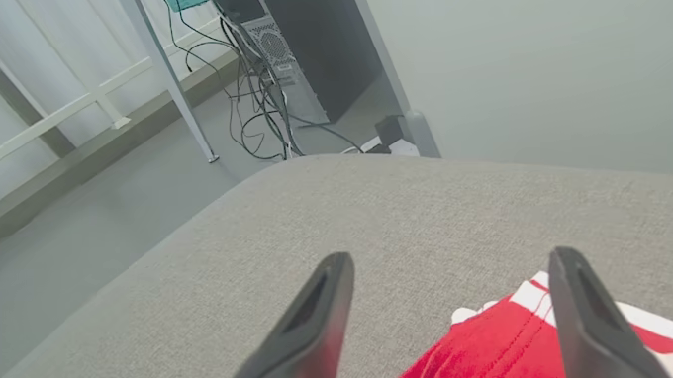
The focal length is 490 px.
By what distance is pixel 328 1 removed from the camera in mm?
1448

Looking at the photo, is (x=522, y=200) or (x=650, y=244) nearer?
(x=650, y=244)

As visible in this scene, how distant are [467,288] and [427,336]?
0.131 feet

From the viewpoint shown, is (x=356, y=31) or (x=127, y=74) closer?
(x=356, y=31)

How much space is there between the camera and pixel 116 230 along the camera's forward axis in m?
1.47

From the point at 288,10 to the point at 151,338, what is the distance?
1.08m

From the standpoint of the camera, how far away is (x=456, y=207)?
362 millimetres

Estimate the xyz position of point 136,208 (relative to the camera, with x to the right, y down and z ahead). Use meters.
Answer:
(-0.561, 0.060, 1.547)

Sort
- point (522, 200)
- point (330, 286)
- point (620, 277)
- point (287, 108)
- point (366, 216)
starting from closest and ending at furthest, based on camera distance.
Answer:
point (330, 286)
point (620, 277)
point (522, 200)
point (366, 216)
point (287, 108)

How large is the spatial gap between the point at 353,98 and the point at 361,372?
1339 mm

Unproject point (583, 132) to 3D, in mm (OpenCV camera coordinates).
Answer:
(335, -81, 623)

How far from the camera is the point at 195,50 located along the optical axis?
7.024 feet

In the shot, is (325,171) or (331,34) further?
(331,34)

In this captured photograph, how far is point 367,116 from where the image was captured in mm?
1497

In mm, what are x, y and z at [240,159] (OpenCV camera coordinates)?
(-272, -82, 1522)

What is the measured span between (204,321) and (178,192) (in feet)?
3.88

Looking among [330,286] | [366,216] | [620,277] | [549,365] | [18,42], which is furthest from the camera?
[18,42]

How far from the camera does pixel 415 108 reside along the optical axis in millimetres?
830

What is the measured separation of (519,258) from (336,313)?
0.22 m

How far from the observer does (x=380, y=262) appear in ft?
1.11

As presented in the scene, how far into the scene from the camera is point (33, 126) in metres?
1.85

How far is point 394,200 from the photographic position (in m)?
0.41

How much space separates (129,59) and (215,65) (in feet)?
0.98
